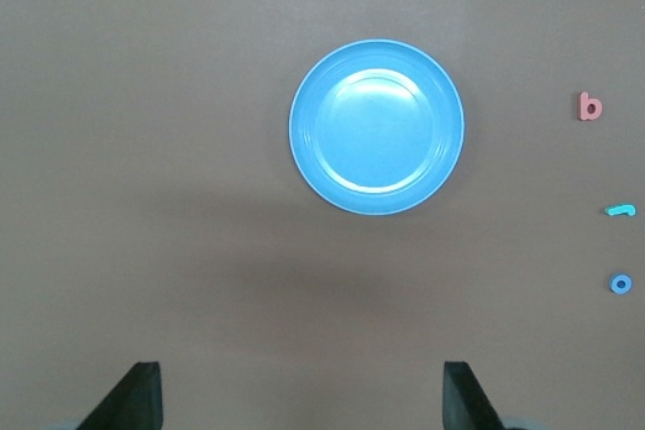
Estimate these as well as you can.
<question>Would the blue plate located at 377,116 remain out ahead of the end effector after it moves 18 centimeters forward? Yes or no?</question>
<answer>yes</answer>
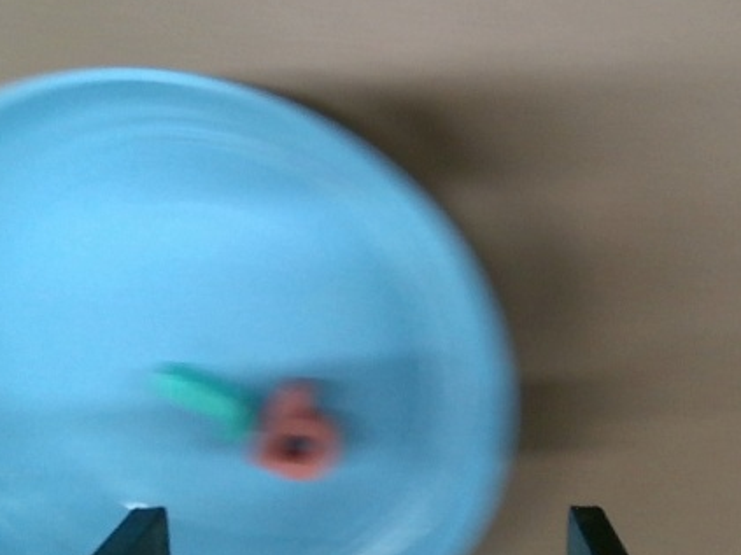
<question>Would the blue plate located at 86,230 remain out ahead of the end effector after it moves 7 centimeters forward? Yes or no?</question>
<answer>no</answer>
